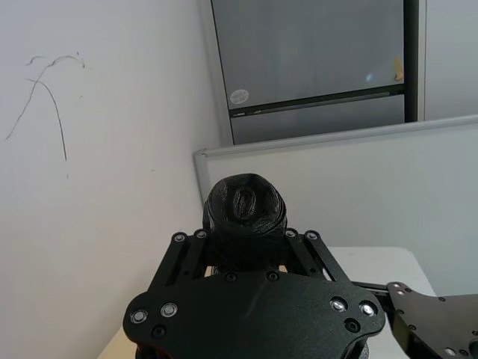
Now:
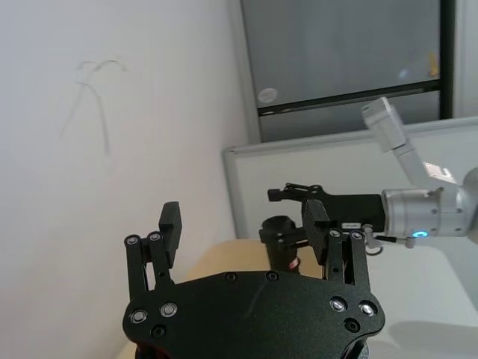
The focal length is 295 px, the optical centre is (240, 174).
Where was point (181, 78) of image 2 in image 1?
[148, 78]
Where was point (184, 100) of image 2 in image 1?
[151, 101]
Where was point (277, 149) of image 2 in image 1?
[248, 152]
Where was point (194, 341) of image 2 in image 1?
on the gripper
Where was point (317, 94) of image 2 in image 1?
[288, 96]
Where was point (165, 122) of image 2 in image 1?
[131, 124]
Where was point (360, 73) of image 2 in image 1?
[329, 76]
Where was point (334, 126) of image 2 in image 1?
[306, 127]
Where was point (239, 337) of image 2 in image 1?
on the gripper
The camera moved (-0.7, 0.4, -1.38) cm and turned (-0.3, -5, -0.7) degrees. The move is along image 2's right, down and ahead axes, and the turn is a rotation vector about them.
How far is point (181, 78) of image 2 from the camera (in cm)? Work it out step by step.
In image 1: (148, 78)
Lens distortion: small
Corrected for the turn = (148, 78) rotated by (0.3, 5, 0.7) degrees = (177, 78)
Shift in x = 177 - 181 = -4 px, too small to triangulate
Depth by eye ≈ 66.6 cm
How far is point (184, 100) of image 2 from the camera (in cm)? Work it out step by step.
In image 1: (151, 101)
Lens distortion: small
Corrected for the turn = (151, 101) rotated by (0.3, 5, 0.7) degrees = (179, 100)
Shift in x = 179 - 184 = -5 px, too small to triangulate
Depth by eye ≈ 67.5 cm
